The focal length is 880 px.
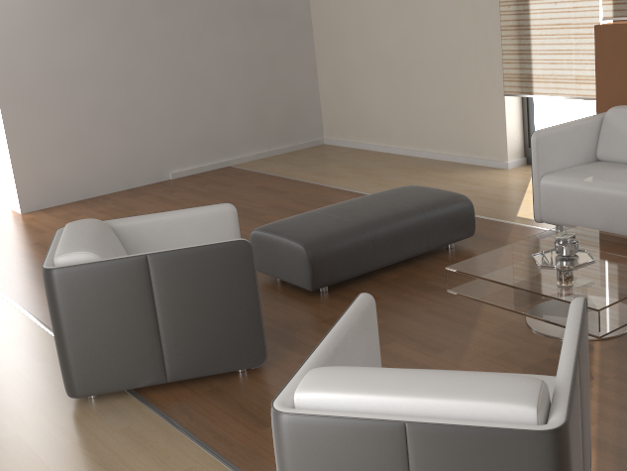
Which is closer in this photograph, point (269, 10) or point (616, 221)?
point (616, 221)

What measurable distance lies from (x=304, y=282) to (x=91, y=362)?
56.9 inches

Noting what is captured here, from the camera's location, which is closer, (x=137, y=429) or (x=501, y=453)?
(x=501, y=453)

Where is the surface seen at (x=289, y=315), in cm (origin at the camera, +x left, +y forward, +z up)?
(13, 475, -43)

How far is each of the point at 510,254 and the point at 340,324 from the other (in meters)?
1.86

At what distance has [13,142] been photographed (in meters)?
7.76

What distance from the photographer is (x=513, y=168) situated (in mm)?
7565

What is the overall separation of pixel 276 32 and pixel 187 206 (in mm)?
2585

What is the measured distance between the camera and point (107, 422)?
3.76m

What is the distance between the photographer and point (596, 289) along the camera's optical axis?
12.5ft

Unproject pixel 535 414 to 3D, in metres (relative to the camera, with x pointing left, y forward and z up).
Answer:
(-0.52, 2.08, -0.42)

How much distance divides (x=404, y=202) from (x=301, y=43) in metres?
4.37

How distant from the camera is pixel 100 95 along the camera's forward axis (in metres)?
8.15

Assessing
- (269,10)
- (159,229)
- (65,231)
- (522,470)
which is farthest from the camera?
(269,10)

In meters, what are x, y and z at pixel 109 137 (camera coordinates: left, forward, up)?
(1.92, 8.27, 0.92)

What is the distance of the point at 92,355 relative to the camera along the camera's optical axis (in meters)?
3.86

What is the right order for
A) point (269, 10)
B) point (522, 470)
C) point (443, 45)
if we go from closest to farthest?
point (522, 470)
point (443, 45)
point (269, 10)

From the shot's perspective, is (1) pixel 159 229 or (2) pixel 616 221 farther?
(2) pixel 616 221

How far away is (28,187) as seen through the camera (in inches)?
311

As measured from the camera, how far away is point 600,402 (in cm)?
347

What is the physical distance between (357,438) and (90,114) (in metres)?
6.52

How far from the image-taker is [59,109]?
26.1ft

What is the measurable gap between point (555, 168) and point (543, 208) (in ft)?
0.93
